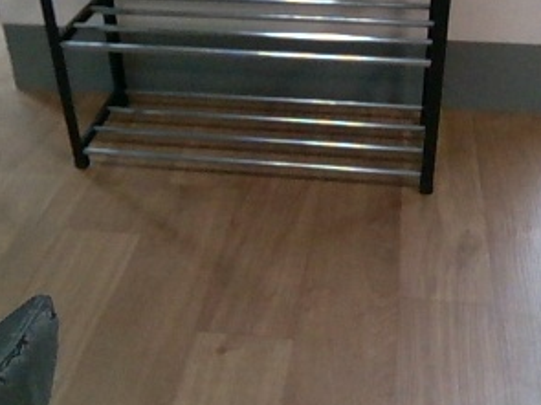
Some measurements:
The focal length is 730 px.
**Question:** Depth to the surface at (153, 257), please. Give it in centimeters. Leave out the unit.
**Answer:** 86.1

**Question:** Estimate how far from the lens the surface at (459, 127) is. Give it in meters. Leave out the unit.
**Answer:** 1.084

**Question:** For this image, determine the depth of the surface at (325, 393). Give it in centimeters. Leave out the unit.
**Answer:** 70.9

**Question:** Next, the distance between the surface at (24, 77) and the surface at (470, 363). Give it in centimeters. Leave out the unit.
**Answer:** 88.3

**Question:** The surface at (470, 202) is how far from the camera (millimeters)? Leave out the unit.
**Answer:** 935

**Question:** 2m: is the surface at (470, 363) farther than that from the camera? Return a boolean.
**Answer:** false

